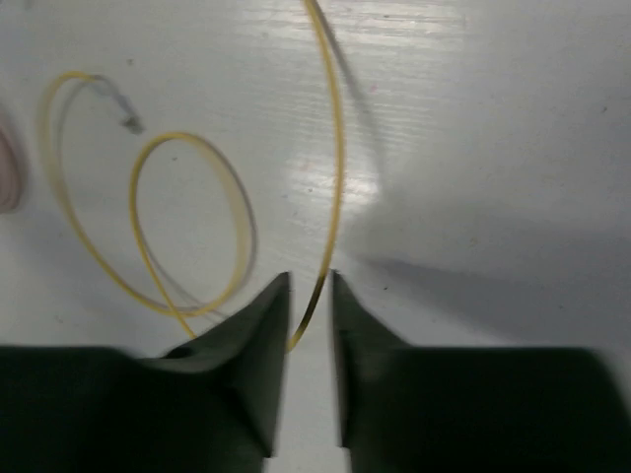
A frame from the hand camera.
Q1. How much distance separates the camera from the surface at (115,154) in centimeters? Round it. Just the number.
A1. 21

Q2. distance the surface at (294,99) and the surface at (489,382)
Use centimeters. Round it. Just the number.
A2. 14

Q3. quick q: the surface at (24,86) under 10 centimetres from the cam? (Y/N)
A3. N

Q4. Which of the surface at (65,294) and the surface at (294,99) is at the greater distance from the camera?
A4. surface at (65,294)

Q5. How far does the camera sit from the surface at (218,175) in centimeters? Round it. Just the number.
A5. 19

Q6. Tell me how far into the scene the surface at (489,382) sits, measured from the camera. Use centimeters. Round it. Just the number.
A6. 3

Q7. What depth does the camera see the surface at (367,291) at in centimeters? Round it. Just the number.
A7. 17

